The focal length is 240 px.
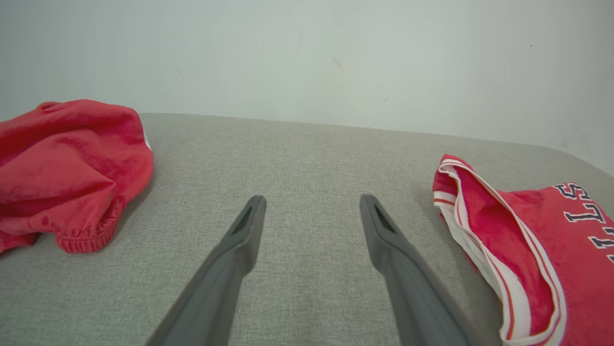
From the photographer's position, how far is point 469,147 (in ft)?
1.313

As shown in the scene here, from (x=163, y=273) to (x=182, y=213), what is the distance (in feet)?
0.188

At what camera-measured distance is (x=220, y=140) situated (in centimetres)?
34.0

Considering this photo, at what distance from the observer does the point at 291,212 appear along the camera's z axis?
0.740 feet

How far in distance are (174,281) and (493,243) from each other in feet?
0.824

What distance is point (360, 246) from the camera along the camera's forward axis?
20.0 centimetres

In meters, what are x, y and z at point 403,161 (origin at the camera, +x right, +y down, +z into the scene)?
(0.136, -0.008, 0.325)

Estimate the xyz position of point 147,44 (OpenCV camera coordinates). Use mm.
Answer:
(-404, -317, 592)

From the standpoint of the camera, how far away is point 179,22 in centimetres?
56.8

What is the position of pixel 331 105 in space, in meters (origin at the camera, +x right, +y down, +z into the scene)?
(0.077, -0.180, 0.688)

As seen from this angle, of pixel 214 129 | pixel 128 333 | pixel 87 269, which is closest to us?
pixel 128 333

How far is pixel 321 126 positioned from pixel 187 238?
30.2cm

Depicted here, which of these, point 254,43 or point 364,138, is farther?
point 254,43

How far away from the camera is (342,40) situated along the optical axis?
1.964ft

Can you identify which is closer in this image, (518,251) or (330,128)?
(518,251)

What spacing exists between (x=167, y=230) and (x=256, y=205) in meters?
0.149

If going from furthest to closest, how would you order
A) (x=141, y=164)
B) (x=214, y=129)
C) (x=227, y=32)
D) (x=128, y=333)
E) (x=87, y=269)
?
(x=227, y=32)
(x=214, y=129)
(x=141, y=164)
(x=87, y=269)
(x=128, y=333)

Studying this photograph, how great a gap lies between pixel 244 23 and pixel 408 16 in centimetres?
40.7

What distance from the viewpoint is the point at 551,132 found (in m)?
0.761

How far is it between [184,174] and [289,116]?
0.470 m

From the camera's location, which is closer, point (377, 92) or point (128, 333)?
point (128, 333)

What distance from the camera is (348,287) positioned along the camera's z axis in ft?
0.566

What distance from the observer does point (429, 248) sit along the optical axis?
0.676 ft
